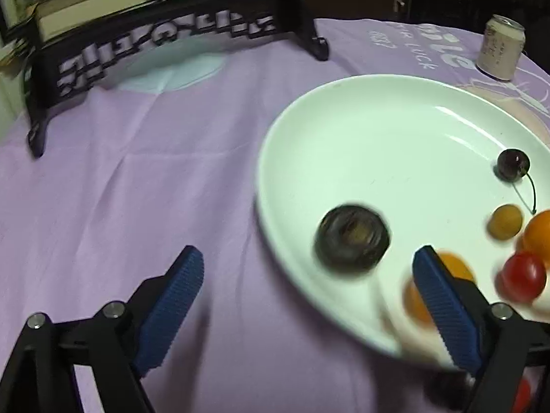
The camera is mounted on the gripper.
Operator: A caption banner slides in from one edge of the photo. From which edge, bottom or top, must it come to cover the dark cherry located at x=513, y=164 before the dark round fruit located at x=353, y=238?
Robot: top
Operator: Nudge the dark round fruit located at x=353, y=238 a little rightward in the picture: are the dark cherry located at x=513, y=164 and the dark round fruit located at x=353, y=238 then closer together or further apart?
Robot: closer together
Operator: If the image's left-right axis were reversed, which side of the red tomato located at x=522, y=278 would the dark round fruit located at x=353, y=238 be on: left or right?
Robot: right
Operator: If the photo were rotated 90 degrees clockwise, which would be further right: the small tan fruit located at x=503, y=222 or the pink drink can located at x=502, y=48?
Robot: the pink drink can
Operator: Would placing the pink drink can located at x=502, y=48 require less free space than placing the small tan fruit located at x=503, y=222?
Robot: no
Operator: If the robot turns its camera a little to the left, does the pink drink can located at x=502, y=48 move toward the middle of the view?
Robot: no
